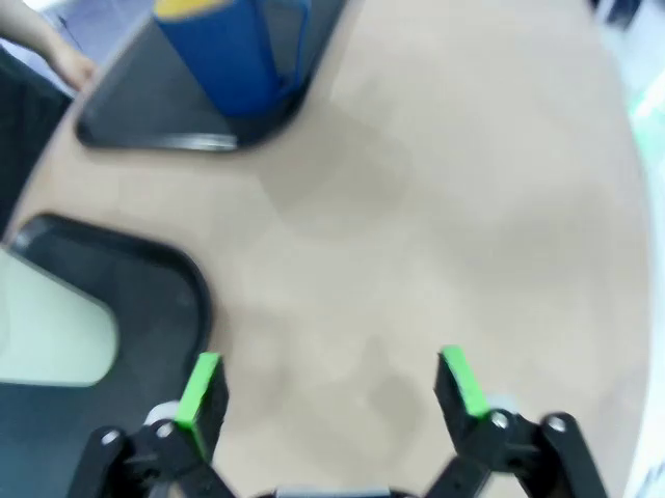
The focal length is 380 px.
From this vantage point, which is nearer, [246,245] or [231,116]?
[246,245]

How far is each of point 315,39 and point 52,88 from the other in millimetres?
364

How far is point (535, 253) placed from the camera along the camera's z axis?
23.0 cm

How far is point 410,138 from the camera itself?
0.896ft

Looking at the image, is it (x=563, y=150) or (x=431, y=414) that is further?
(x=563, y=150)

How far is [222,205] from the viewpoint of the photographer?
274 millimetres

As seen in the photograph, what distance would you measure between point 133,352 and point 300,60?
0.285m

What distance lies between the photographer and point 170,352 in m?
0.236

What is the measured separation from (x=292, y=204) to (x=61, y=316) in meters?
0.173

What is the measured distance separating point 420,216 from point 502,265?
0.065 meters

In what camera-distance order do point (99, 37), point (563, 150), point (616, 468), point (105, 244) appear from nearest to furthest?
point (616, 468), point (563, 150), point (105, 244), point (99, 37)

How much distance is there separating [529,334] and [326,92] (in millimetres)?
245

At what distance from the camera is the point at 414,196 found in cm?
25.5

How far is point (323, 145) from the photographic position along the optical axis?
11.04 inches

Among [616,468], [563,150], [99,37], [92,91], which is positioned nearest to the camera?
[616,468]

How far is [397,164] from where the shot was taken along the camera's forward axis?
26.6cm

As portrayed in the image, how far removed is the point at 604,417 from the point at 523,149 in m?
0.205

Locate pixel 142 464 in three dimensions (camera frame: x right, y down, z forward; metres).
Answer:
(-0.050, 0.055, 0.080)

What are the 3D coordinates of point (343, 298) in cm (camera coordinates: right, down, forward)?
(0.7, 2.7, 23.7)

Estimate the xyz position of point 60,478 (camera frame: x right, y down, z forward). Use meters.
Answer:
(-0.224, 0.185, 0.211)

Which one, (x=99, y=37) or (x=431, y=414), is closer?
(x=431, y=414)

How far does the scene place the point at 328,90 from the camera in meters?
0.301

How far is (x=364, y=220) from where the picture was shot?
0.834 ft
